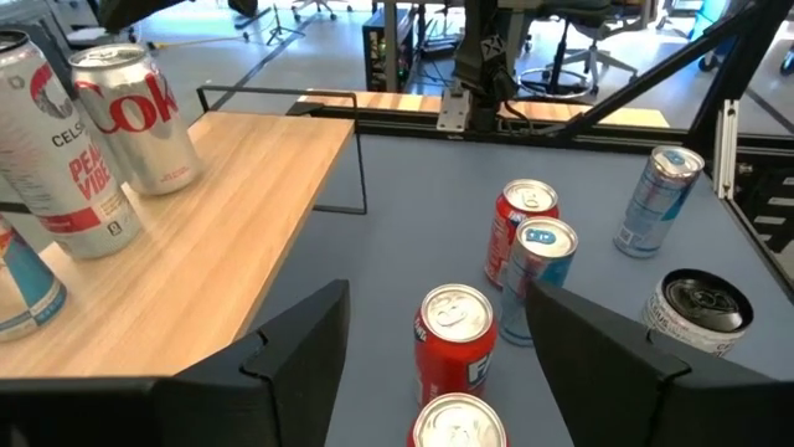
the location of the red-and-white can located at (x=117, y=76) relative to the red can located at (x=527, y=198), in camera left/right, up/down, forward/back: 349 millimetres to the left, 85 millimetres up and 113 millimetres back
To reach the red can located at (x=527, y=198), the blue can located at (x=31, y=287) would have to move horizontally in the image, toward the right.
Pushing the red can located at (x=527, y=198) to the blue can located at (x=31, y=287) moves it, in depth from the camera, closer
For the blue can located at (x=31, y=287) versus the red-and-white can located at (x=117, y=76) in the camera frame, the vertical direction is down.
